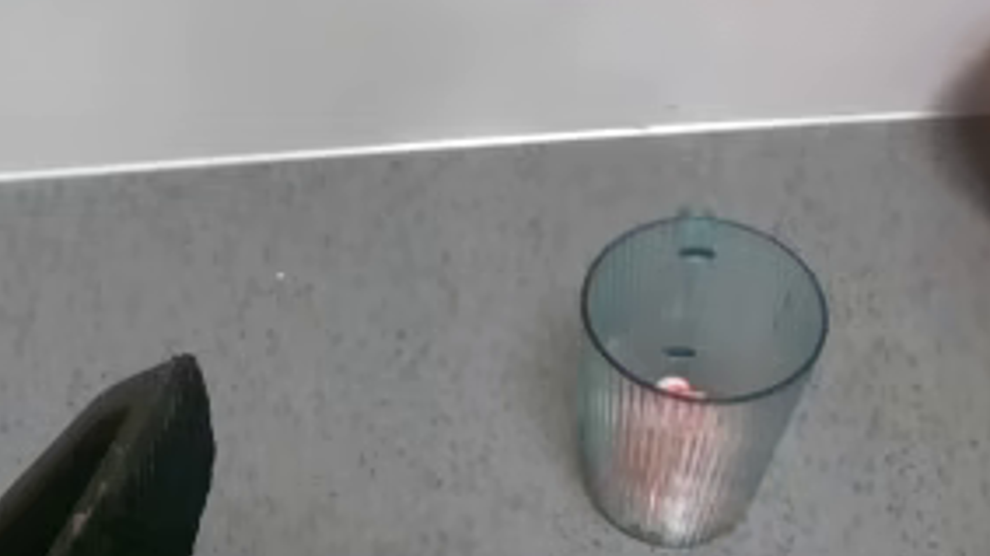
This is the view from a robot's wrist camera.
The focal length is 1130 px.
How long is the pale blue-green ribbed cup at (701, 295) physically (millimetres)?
Approximately 121 millimetres.

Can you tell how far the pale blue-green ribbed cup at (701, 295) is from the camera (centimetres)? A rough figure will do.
Approximately 44 centimetres.

